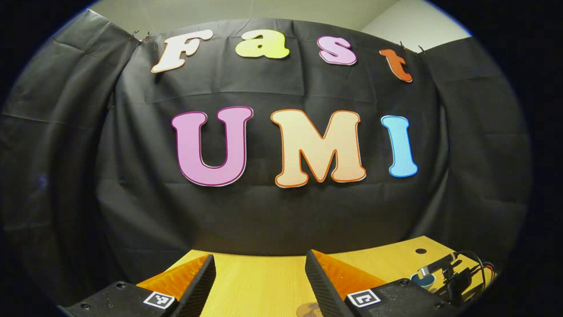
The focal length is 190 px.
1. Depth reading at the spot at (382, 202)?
66.1cm
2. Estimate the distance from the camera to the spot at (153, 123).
58.0cm
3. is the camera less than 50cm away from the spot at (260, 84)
No
